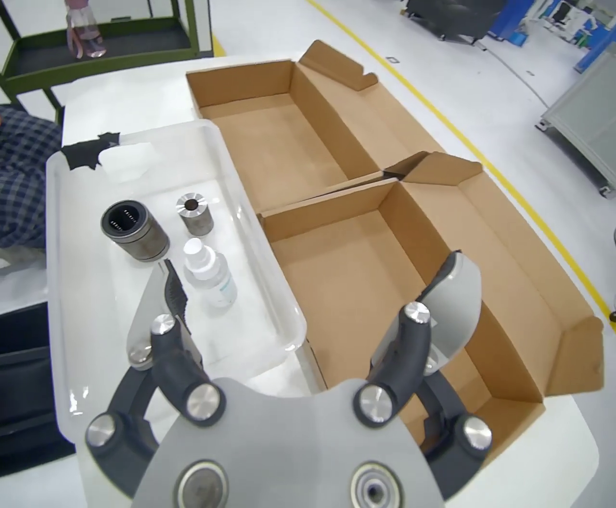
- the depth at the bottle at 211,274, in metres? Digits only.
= 0.204
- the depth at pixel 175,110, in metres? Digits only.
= 0.437
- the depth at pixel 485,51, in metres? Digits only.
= 2.886
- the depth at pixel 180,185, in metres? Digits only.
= 0.359
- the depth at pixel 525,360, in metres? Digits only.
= 0.241
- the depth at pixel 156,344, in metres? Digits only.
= 0.076
